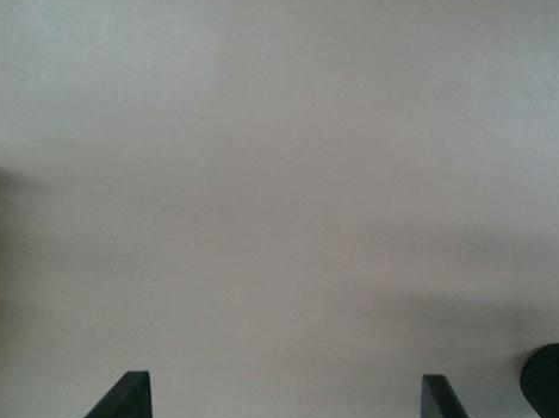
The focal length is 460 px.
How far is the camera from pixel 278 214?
21.44 inches

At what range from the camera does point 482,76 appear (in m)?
0.498

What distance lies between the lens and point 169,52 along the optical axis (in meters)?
0.515

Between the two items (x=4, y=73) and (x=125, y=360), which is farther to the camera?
(x=125, y=360)

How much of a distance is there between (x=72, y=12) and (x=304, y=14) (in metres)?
0.248

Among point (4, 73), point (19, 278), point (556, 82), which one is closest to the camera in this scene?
point (556, 82)

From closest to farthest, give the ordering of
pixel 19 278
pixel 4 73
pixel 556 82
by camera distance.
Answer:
pixel 556 82
pixel 4 73
pixel 19 278

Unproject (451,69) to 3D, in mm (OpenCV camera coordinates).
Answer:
(191, -155, 499)

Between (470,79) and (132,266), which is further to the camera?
(132,266)

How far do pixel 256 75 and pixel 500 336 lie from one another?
43.6 cm

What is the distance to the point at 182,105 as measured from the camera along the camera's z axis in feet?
1.724

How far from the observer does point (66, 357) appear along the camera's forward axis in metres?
0.598

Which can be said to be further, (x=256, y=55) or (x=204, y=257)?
(x=204, y=257)

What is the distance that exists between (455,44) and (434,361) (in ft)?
1.264

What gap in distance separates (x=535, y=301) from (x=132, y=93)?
0.541 meters

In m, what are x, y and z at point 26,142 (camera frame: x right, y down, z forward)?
(-0.283, -0.075, 0.545)

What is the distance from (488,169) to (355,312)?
9.20 inches

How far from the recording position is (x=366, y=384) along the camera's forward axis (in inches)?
22.95

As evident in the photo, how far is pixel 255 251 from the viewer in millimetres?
555

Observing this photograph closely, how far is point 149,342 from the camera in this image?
0.587m

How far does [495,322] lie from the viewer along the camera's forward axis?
0.556 m

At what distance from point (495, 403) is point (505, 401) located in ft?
0.047

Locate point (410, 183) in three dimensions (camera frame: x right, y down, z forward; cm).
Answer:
(15.3, -2.9, 52.7)
